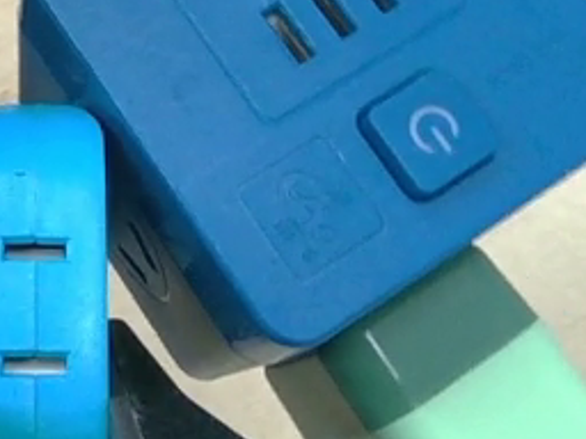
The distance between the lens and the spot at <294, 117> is 117 mm.
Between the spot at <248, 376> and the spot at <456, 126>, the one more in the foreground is the spot at <456, 126>.
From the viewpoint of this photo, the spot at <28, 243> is 110 mm away.
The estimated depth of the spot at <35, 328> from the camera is 106 mm.
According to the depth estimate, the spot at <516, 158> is 123 mm from the camera.
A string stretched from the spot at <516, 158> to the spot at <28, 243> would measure 57 mm.
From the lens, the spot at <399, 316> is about 120 mm away.
